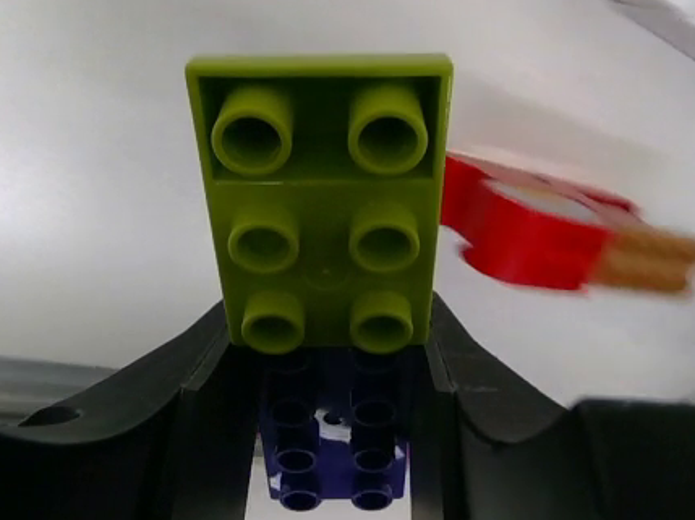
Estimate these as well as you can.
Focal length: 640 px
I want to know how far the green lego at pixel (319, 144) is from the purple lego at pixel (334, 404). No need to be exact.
2 inches

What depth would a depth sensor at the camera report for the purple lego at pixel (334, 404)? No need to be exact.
5 inches

